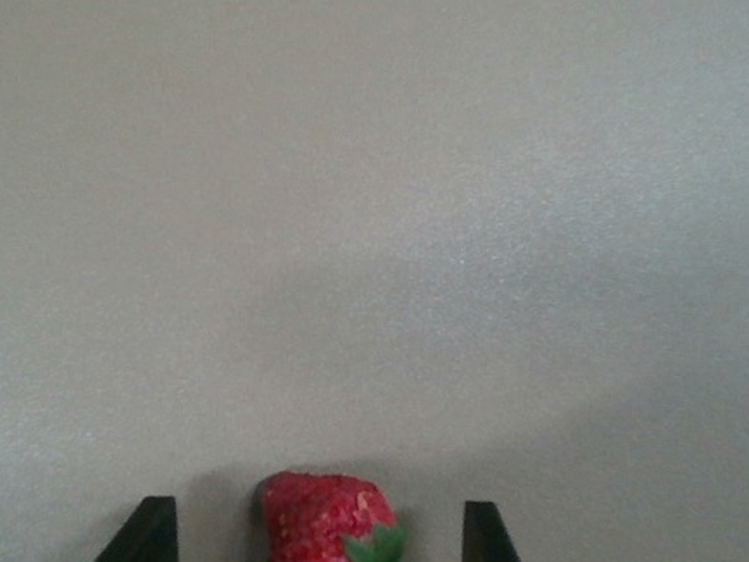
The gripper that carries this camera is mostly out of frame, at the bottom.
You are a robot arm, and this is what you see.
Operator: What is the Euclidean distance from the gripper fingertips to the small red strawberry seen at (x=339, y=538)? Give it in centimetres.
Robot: 1.9 centimetres.
